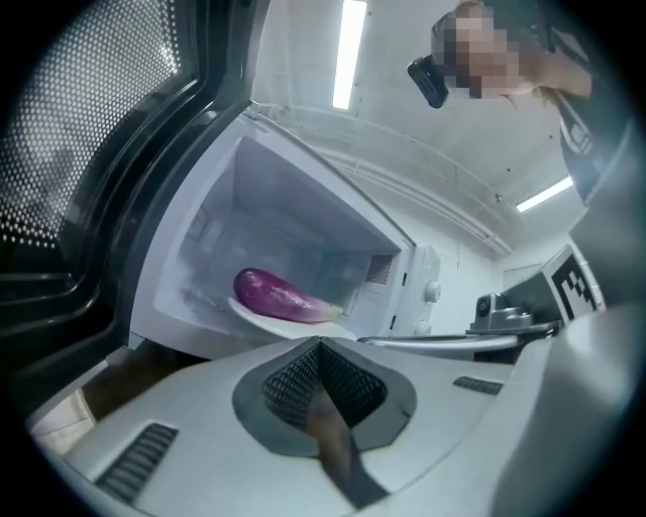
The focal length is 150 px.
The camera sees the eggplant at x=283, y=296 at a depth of 5.9 inches.
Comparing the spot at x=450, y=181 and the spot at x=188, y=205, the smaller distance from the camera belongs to the spot at x=188, y=205.
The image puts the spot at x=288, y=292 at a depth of 6.1 inches.
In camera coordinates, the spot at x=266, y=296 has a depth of 5.6 inches.
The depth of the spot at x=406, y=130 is 75.9 inches.
